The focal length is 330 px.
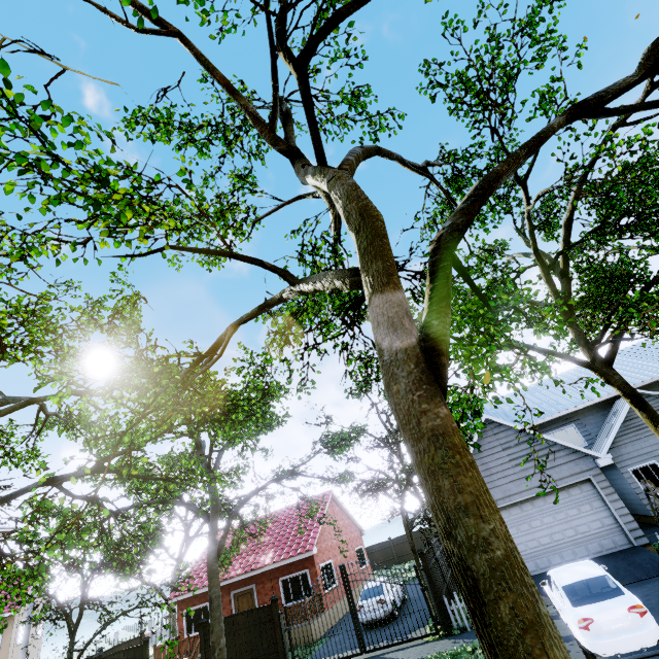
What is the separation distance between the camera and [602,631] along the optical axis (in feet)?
24.2

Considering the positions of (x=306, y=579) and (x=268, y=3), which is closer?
(x=268, y=3)

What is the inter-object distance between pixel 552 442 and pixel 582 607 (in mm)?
7716

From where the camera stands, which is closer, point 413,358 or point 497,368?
point 413,358

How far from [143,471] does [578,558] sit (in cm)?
1739

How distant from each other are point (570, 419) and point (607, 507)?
9.35 metres

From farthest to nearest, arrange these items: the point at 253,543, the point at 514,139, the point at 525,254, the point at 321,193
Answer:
the point at 253,543
the point at 525,254
the point at 514,139
the point at 321,193

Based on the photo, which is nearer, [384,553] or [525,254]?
[525,254]

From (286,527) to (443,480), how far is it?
24337 mm

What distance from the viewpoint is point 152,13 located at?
3.94 meters

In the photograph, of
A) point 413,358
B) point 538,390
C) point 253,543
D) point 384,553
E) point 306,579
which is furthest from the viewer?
point 384,553

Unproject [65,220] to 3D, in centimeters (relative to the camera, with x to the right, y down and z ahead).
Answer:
(-346, -142, 432)

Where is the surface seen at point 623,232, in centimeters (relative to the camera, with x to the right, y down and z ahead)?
(950, -314, 1065)

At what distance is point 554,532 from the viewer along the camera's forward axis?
43.6ft

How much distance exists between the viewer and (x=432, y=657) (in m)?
10.3

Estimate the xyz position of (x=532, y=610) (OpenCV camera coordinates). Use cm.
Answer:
(122, 168, 197)

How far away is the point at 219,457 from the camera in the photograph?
1692cm

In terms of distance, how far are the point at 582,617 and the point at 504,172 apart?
10058 millimetres

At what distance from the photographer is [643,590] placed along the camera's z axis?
10.1m

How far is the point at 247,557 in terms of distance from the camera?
21188mm

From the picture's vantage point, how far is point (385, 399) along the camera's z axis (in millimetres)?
24328

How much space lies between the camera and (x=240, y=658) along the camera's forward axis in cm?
1376

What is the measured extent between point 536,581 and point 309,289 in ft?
48.9
